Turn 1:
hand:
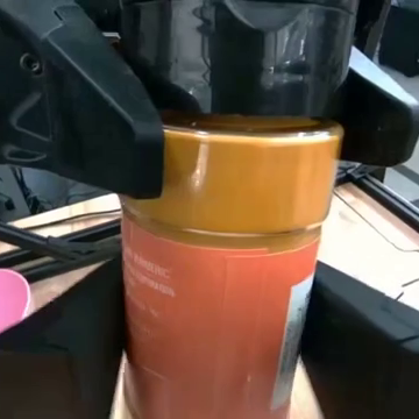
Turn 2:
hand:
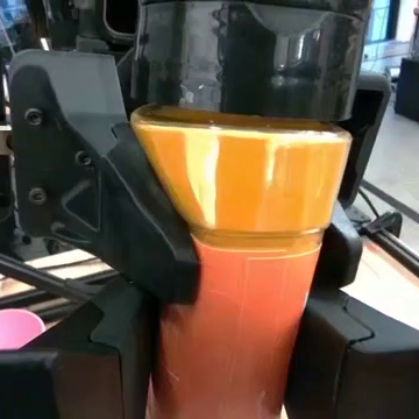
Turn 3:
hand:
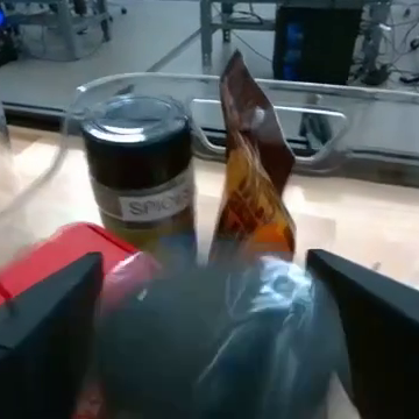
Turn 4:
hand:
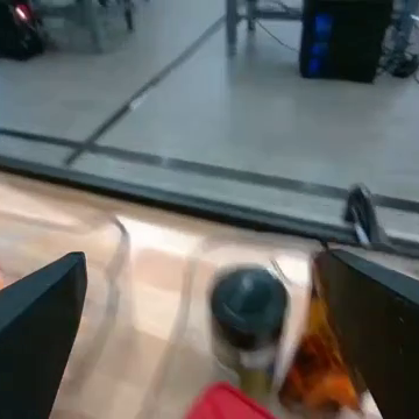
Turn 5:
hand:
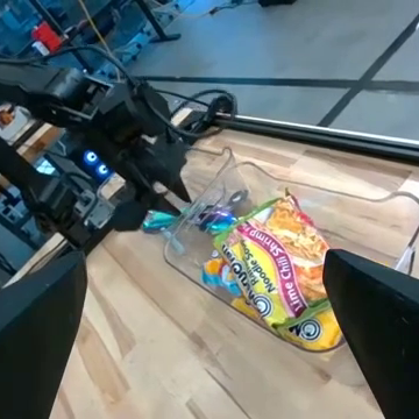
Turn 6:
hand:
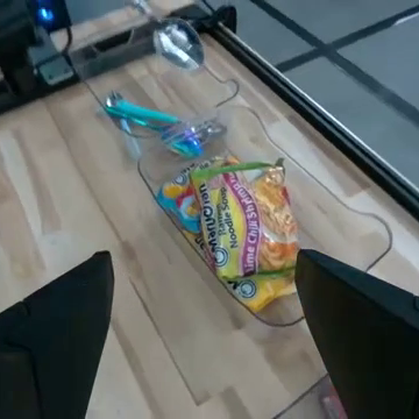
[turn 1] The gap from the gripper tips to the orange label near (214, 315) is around 1.6 inches.
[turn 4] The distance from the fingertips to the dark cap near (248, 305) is 4.2 inches.
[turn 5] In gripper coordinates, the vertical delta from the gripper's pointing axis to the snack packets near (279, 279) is 5.6 inches down.
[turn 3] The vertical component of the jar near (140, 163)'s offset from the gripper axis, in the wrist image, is 0.9 inches up.
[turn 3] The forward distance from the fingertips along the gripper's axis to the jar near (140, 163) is 1.6 inches.
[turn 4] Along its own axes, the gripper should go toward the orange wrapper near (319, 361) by 2.9 inches to the right and 4.3 inches down.
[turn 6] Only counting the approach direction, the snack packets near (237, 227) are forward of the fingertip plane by 10.9 inches.
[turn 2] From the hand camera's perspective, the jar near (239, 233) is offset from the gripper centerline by 1.1 inches up.
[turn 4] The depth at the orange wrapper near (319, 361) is 8.8 inches.
